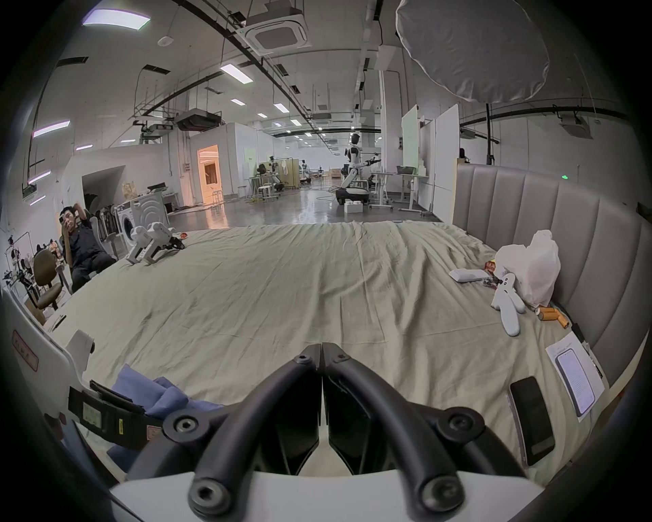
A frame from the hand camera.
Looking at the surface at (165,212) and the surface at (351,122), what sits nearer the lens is the surface at (165,212).
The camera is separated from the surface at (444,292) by 1.4 ft.
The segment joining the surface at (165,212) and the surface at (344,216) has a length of 9.5 ft.
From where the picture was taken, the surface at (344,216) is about 10.8 ft away.
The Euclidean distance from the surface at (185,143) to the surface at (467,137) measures 37.7 ft.
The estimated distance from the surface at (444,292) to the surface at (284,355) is 1.3 ft.
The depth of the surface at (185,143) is 16.9 ft.
